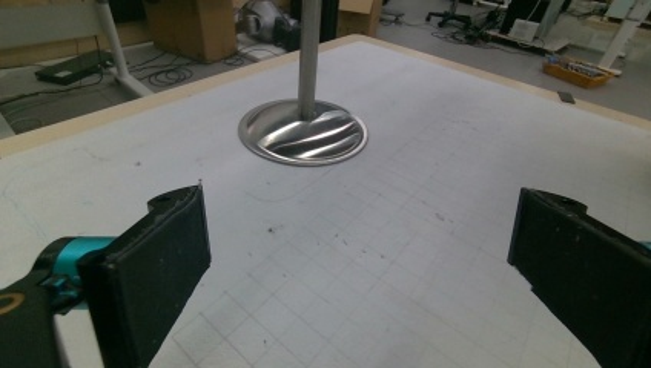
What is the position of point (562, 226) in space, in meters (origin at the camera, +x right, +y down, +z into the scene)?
(0.054, 0.010, 0.075)

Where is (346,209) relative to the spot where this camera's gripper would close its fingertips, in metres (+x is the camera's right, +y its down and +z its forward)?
(0.008, 0.015, 0.180)

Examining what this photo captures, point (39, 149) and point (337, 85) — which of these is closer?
point (39, 149)

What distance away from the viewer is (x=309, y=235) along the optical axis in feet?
0.876

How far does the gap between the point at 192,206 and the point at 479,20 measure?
13.314 ft

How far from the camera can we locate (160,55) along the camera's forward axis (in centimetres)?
220.6

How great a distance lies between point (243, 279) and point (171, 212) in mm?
171

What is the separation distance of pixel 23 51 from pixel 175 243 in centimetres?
257.0

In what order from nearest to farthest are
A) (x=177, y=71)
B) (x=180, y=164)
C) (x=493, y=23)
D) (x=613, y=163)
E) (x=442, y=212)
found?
(x=442, y=212) < (x=180, y=164) < (x=613, y=163) < (x=177, y=71) < (x=493, y=23)

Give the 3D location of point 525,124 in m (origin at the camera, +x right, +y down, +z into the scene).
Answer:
(0.275, -0.081, 0.455)

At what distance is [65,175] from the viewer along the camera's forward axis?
29.8 cm

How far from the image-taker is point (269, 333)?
7.98 inches

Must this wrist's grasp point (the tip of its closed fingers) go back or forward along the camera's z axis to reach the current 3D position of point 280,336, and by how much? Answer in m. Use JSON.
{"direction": "forward", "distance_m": 0.088}

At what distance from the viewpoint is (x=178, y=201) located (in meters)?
0.075

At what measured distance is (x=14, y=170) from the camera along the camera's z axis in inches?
11.71

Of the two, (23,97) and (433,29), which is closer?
(23,97)

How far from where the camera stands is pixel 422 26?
11.244 feet

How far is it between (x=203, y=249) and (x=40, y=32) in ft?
6.714

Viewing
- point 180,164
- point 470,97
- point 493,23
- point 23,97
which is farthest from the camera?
point 493,23

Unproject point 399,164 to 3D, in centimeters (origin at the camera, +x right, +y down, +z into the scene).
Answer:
(7.8, -2.0, 35.3)

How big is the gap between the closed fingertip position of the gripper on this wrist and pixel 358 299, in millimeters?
133

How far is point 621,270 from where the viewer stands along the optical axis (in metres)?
0.062

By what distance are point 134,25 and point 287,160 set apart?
8.280ft

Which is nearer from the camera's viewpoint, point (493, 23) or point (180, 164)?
point (180, 164)

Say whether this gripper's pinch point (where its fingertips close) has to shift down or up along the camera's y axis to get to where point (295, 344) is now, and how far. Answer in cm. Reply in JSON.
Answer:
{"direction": "down", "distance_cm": 8.9}

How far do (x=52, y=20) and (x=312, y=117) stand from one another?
1.805m

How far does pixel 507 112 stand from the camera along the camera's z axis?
479 mm
